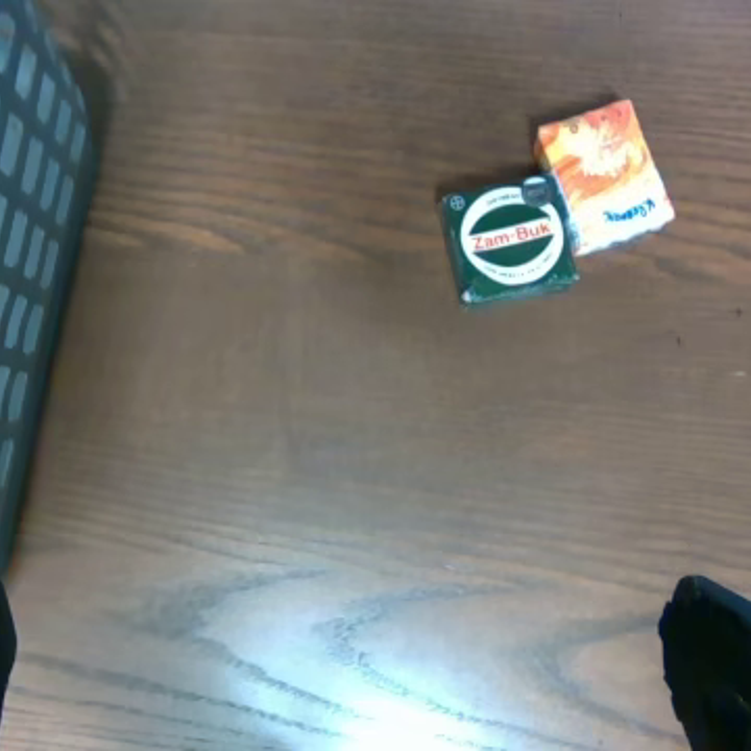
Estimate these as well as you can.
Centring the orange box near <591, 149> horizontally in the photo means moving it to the left.
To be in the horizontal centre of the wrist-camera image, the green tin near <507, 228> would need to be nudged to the left.
